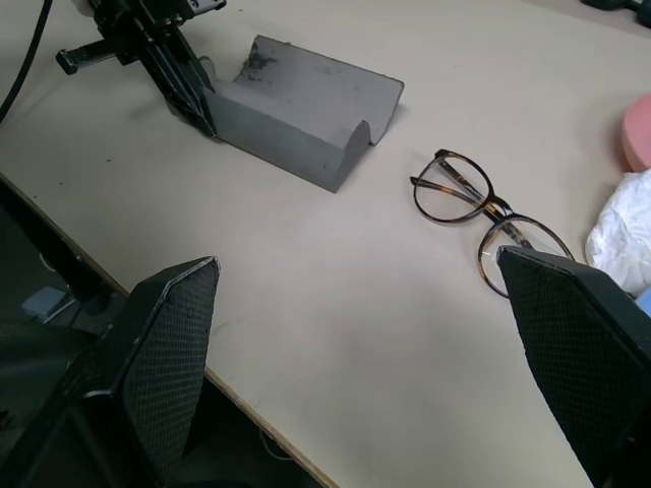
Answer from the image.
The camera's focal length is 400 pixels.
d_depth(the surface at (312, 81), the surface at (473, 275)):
10.0 cm
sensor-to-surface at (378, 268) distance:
24.8 cm
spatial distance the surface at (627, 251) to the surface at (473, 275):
10.0 cm
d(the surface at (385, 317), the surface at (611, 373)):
16.5 cm
